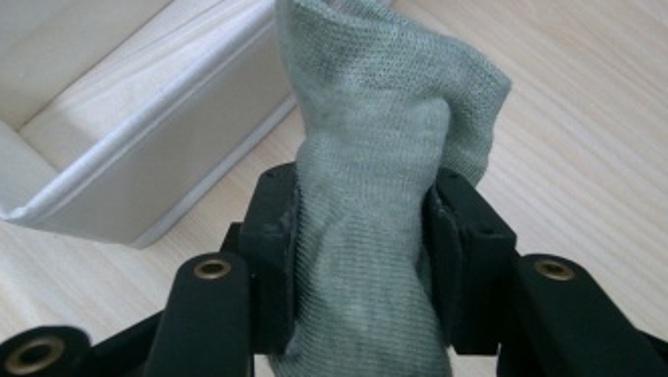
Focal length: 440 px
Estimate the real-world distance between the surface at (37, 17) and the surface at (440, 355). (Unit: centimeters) approx 23.8 centimeters
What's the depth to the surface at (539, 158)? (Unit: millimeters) The camera is 284 millimeters from the surface at (539, 158).
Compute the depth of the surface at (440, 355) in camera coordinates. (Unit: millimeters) 80 millimeters or so.
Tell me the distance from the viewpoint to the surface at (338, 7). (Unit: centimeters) Close to 8.7 centimeters.
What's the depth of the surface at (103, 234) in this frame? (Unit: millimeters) The surface at (103, 234) sits about 203 millimeters away.
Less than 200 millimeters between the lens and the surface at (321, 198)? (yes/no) Yes
